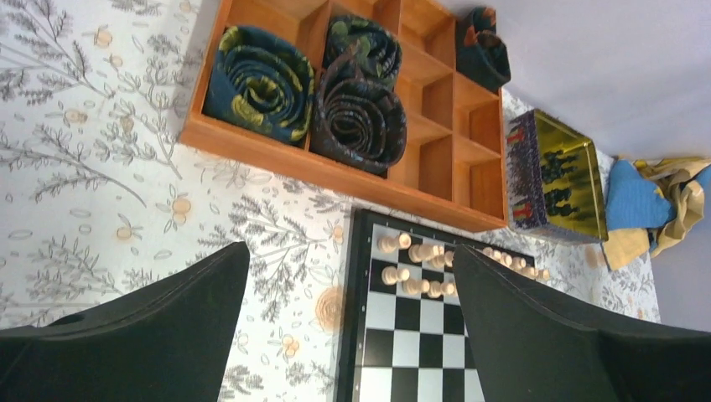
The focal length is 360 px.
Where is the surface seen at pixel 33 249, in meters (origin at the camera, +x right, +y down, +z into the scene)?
(-0.202, 0.028, 0.222)

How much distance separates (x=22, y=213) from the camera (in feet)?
0.732

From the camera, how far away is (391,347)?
33.0cm

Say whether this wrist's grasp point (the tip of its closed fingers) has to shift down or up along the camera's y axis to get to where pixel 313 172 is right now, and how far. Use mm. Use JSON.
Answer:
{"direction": "up", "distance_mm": 47}

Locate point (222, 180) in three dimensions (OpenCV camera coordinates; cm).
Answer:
(-11.1, -2.0, 29.6)

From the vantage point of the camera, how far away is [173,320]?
3.39 inches

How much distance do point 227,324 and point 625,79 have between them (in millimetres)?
650

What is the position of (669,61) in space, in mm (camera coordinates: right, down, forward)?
(433, -199, 494)

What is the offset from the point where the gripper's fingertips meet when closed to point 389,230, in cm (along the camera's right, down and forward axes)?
(3.4, 0.7, 20.8)

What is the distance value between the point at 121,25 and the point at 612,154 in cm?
85.4

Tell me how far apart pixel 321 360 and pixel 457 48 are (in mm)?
378

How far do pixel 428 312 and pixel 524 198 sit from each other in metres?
0.226

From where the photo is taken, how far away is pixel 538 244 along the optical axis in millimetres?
525

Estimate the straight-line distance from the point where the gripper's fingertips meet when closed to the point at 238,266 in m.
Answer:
0.045

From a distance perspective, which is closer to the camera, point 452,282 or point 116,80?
point 116,80

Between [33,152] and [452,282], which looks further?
[452,282]

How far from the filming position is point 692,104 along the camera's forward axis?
1.873 feet

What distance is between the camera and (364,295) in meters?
0.326

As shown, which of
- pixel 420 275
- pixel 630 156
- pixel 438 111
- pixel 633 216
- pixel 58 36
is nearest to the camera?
pixel 58 36

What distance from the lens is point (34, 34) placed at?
9.74 inches

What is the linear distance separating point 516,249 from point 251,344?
0.373m

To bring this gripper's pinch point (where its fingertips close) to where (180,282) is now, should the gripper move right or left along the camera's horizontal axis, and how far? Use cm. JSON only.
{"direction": "left", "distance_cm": 4.6}

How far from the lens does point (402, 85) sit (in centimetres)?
43.6

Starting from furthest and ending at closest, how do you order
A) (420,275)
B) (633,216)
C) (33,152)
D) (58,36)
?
(633,216) > (420,275) > (58,36) > (33,152)

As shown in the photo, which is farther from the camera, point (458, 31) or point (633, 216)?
point (633, 216)

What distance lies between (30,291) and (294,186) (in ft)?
0.638

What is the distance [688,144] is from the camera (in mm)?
680
